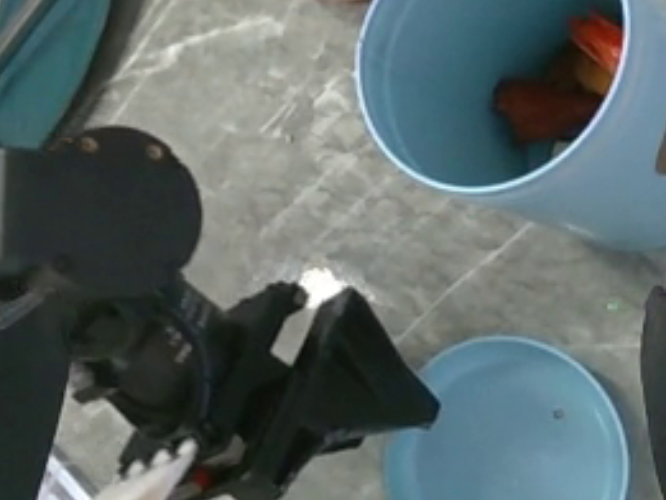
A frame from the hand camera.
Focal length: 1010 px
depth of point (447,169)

~15.9 inches

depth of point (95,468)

~25.7 inches

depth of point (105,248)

~12.5 inches

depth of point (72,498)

~26.0 inches

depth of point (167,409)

~15.2 inches

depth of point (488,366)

~18.9 inches

